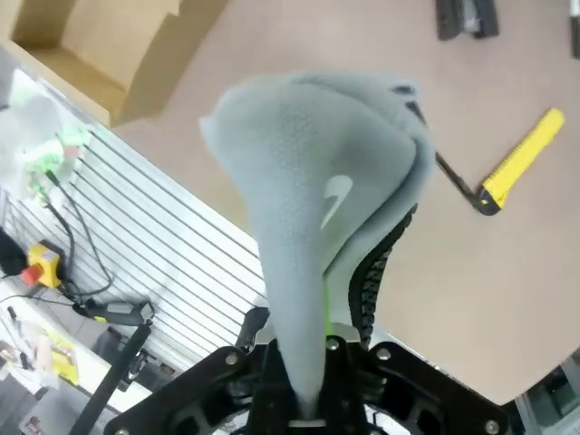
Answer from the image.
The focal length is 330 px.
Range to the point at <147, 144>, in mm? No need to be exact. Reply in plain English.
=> The depth at the point at <147, 144> is 324 mm.
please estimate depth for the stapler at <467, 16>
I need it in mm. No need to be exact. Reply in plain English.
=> The photo places the stapler at <467, 16> at a depth of 215 mm.
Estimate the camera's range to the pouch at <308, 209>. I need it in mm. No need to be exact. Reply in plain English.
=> The range from the camera to the pouch at <308, 209> is 80 mm.
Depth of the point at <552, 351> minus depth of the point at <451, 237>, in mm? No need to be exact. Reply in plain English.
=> The distance from the camera to the point at <552, 351> minus the distance to the point at <451, 237> comes out to 53 mm.
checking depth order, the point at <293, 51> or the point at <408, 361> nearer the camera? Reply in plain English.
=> Looking at the point at <293, 51> and the point at <408, 361>, what sits nearer the lens is the point at <408, 361>.
